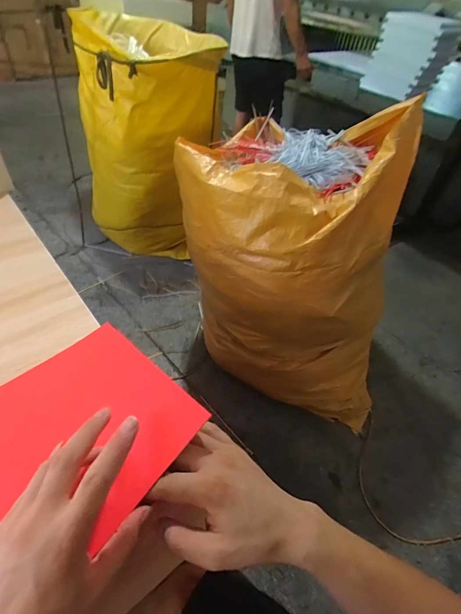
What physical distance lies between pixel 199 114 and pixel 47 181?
4.552 ft

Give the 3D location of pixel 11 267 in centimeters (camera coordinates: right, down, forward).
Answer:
(-43.4, -7.8, 67.1)

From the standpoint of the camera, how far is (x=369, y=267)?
1025 mm

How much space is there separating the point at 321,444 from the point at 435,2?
2503mm

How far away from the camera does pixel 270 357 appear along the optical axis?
1.194 m

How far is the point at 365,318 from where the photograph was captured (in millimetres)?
1193

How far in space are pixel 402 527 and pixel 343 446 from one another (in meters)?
0.300

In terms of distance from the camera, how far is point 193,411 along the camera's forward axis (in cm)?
32.4

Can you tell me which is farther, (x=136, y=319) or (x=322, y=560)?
(x=136, y=319)

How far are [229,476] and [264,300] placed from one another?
0.780 meters

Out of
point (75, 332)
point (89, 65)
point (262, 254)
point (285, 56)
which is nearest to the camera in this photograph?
point (75, 332)

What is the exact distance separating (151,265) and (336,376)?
119.9 cm

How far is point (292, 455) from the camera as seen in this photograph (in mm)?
1274

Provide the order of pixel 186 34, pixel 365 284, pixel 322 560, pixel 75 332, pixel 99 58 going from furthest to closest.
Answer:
pixel 186 34 → pixel 99 58 → pixel 365 284 → pixel 75 332 → pixel 322 560

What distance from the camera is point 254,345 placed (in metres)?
1.190

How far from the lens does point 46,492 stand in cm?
24.8

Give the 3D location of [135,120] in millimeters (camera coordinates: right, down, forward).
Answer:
(-401, -782, 1420)

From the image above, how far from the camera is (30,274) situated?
0.667 metres

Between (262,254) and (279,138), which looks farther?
(279,138)

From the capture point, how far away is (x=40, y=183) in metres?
2.361

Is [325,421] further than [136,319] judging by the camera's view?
No

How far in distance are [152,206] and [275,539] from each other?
65.80 inches

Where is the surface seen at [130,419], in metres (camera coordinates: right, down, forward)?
(-0.078, 0.088, 0.264)
